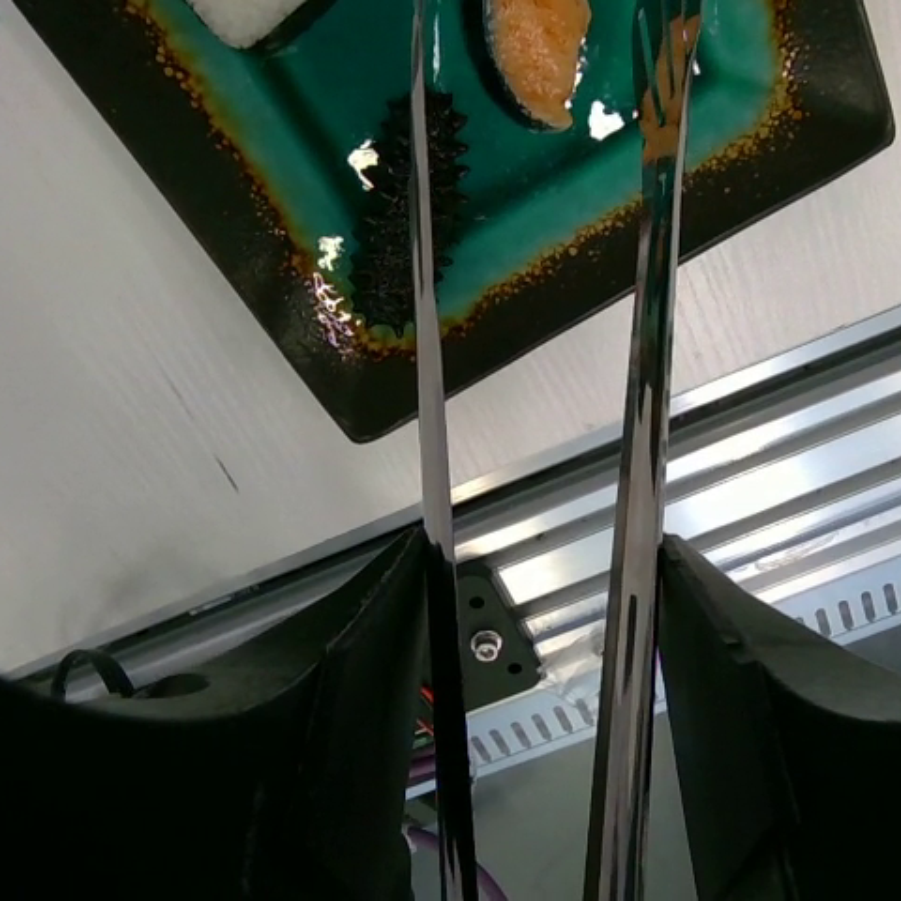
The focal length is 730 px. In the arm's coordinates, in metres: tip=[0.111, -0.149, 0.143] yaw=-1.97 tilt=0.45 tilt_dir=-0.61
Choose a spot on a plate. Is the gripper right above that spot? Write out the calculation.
Plate: at (273, 141)
Spot straight below the gripper: (513, 358)
Error right in the picture ≈ -0.074 m
Error up in the picture ≈ 0.074 m
Picture right, in the arm's axes = (cos(yaw), sin(yaw)) = (cos(-1.97), sin(-1.97)) = (-0.389, -0.921)
Picture up, in the arm's axes = (-sin(yaw), cos(yaw)) = (0.921, -0.389)
Move = error right × picture right + error up × picture up = -0.074 × (-0.389, -0.921) + 0.074 × (0.921, -0.389) = (0.097, 0.039) m
Goal = tip + move = (0.111, -0.149) + (0.097, 0.039) = (0.208, -0.110) m
Length of the move = √(0.097² + 0.039²) = 0.105 m
Lined up (within 0.02 m)? 0.105 ≥ 0.02, so no
